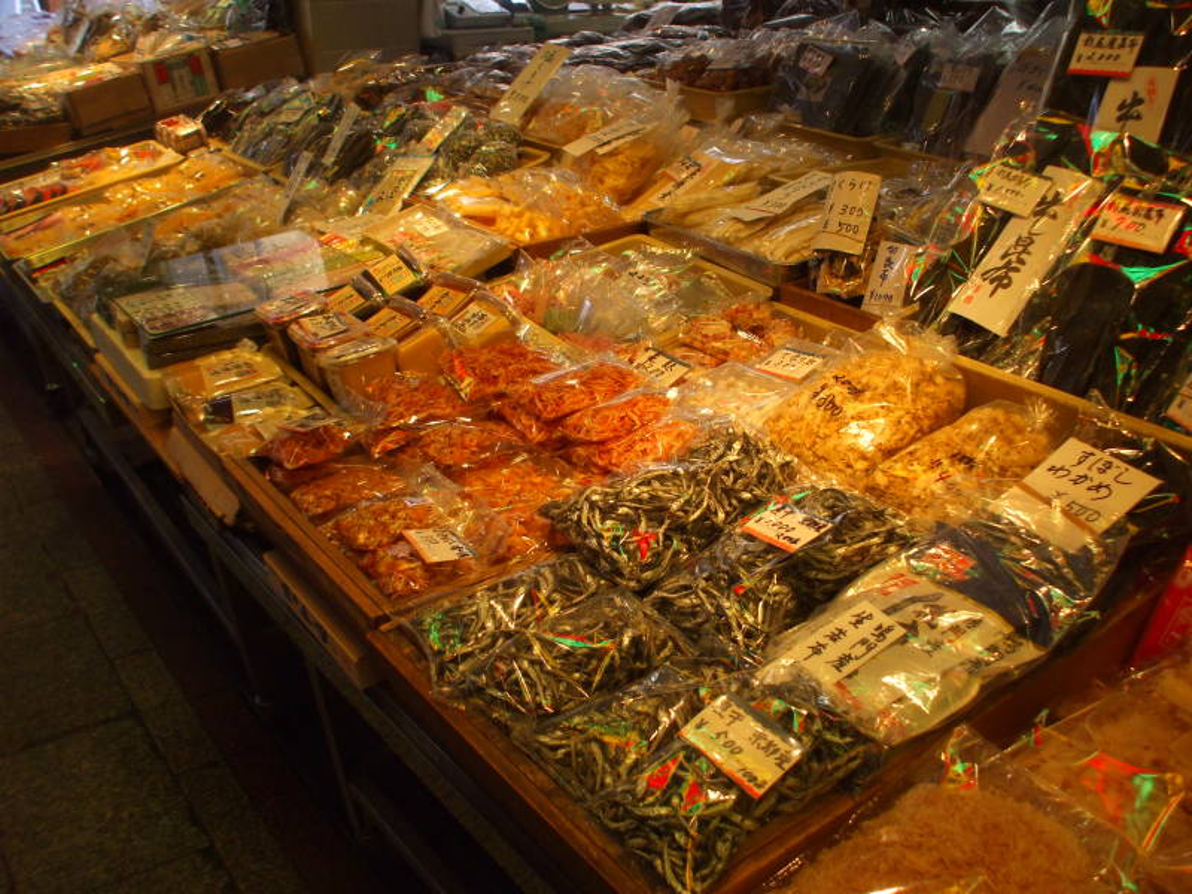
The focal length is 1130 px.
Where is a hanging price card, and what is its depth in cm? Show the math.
Location: (741, 745)
Opposite edges: (696, 715), (784, 772)
Apparent size = √((784 - 696)² + (772 - 715)²) = 105 px
Real size ≈ 8.2 cm
Distance from the camera = focal length × real size / apparent size = 1130 × 8.2 / 105 = 88.2 cm
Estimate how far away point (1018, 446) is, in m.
1.179
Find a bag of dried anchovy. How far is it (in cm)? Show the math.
Location: (777, 571)
Opposite edges: (675, 625), (890, 511)
Apparent size = √((890 - 675)² + (625 - 511)²) = 243 px
Real size ≈ 22.8 cm
Distance from the camera = focal length × real size / apparent size = 1130 × 22.8 / 243 = 106.0 cm
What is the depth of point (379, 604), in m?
1.106
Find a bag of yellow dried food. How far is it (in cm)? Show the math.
Location: (870, 403)
Opposite edges: (787, 452), (951, 355)
Apparent size = √((951 - 787)² + (452 - 355)²) = 191 px
Real size ≈ 21.2 cm
Distance from the camera = focal length × real size / apparent size = 1130 × 21.2 / 191 = 125.4 cm
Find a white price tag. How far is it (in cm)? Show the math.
Location: (1024, 254)
Opposite edges: (973, 321), (1083, 176)
Apparent size = √((1083 - 973)² + (321 - 176)²) = 182 px
Real size ≈ 21.1 cm
Distance from the camera = focal length × real size / apparent size = 1130 × 21.1 / 182 = 131.0 cm
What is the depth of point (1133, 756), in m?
1.008
